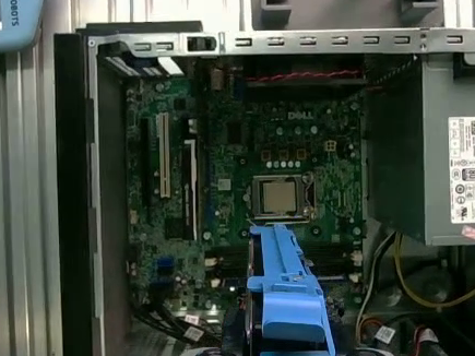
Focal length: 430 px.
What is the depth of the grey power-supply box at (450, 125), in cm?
31.3
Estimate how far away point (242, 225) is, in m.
0.449
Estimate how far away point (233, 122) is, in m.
0.448
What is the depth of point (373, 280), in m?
0.454
